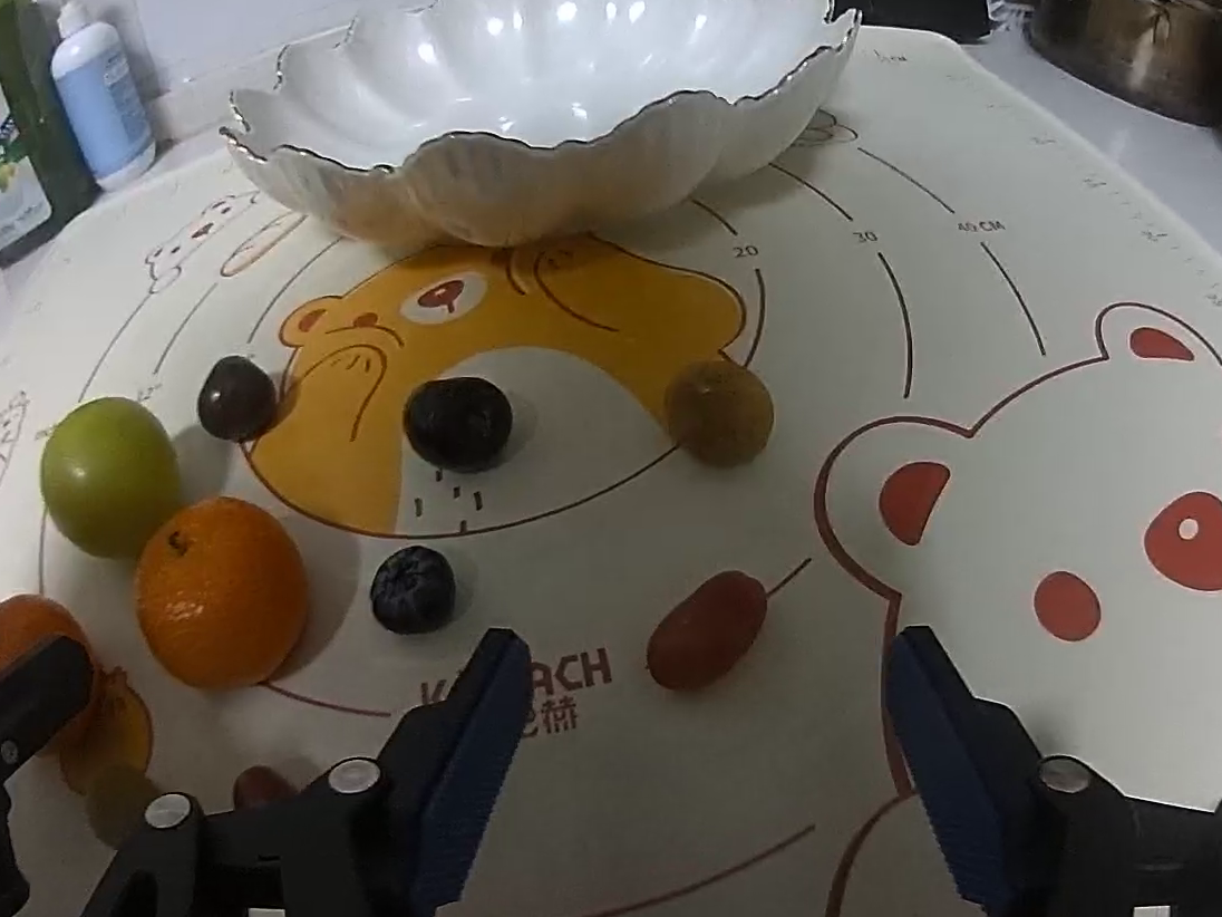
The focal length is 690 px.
Query: How long do you think the red date at column 706, row 628 is?
Result: ~3.3 centimetres.
Query: The red date at column 706, row 628 and the bear-print baking mat at column 1144, row 695: distance?
Result: ~11.0 centimetres.
Query: please estimate depth for the blueberry at column 414, row 589
Result: ~14.3 centimetres.
Query: Looking at the red date at column 706, row 628, how wide is it?
Result: ~1.9 centimetres.
Query: I want to know how far the red date at column 706, row 628 is from the camera.
Result: ~15.0 centimetres.
